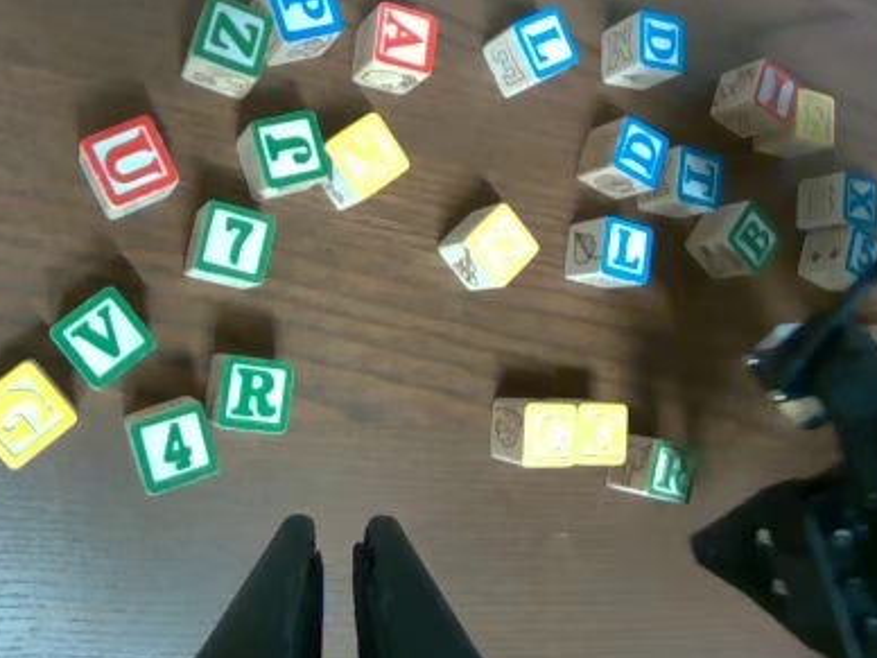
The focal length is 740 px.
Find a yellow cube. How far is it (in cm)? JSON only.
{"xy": [367, 159], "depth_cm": 32.7}
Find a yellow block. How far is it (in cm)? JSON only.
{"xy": [502, 247], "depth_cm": 34.8}
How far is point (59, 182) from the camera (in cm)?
31.2
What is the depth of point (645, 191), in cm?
38.6
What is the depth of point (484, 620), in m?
0.37
